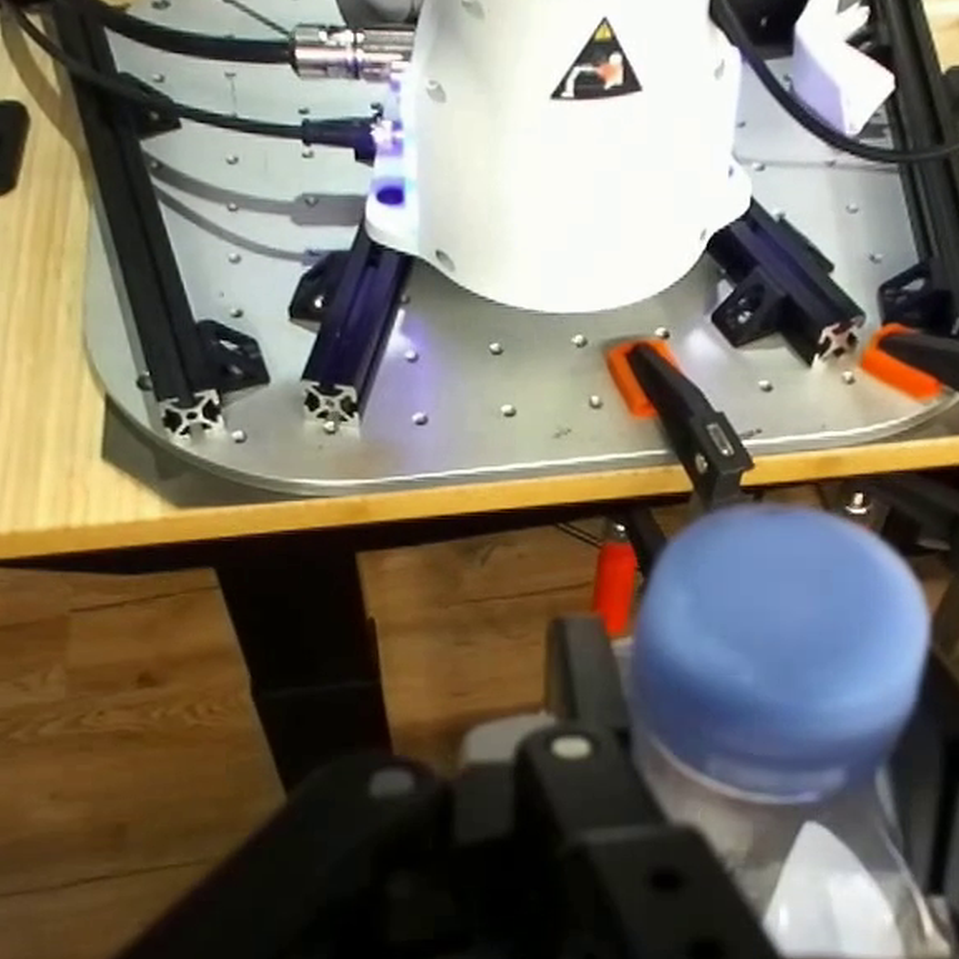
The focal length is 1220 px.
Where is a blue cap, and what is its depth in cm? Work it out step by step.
Location: (783, 604)
Edge pixels: (743, 794), (814, 510)
Apparent size = √((814 - 743)² + (794 - 510)²) = 293 px
Real size ≈ 3.8 cm
Depth = focal length · real size / apparent size = 1220 · 3.8 / 293 = 15.8 cm
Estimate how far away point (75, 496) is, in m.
0.529
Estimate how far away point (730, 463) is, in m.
0.492
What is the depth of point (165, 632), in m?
1.557
